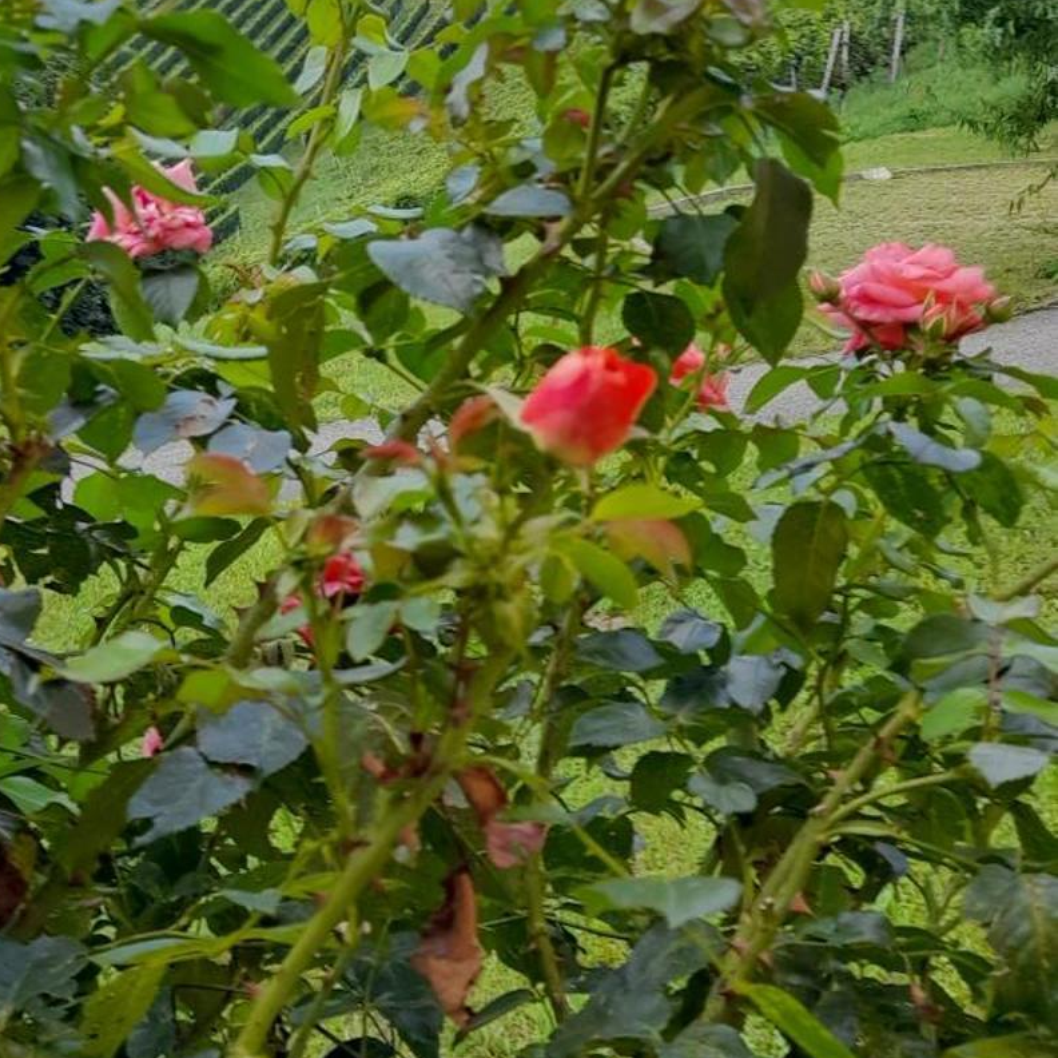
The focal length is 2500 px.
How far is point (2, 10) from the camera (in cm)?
90.8
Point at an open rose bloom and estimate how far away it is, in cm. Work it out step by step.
Location: (906, 297)
Endpoints: (823, 302), (994, 291)
Apparent size = √((994 - 823)² + (302 - 291)²) = 171 px
True size ≈ 8.9 cm
Depth = focal length × true size / apparent size = 2500 × 8.9 / 171 = 130.1 cm
